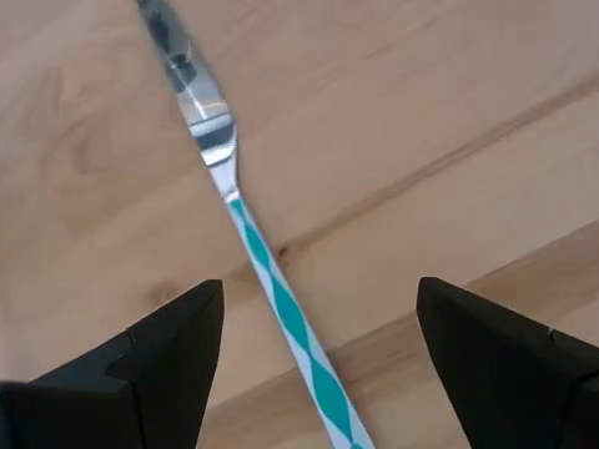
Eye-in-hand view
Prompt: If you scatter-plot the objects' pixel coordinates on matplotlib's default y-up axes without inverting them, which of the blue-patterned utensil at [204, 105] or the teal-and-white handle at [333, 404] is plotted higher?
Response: the teal-and-white handle

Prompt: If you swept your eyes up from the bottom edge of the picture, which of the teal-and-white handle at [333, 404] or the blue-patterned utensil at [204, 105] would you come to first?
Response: the teal-and-white handle

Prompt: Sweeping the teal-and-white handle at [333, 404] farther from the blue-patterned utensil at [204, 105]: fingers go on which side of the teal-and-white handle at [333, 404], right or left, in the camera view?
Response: left

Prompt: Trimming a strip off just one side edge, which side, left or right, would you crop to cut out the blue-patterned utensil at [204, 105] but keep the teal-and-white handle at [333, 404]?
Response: left

